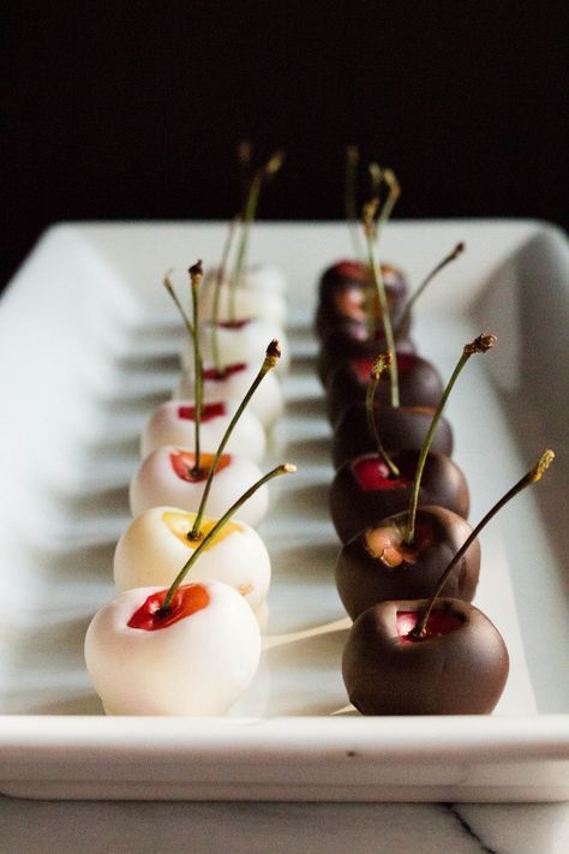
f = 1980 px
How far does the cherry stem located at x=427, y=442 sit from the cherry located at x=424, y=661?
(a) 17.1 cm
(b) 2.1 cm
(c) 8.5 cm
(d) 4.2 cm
d
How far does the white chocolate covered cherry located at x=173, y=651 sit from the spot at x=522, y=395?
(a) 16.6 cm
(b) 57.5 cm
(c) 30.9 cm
a
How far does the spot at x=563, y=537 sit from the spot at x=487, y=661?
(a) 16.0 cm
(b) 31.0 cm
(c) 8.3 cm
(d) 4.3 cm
c
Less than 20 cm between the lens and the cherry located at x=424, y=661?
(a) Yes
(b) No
b
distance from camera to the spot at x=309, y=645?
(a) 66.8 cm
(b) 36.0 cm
b
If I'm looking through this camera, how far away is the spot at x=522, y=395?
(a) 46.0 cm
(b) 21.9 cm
a
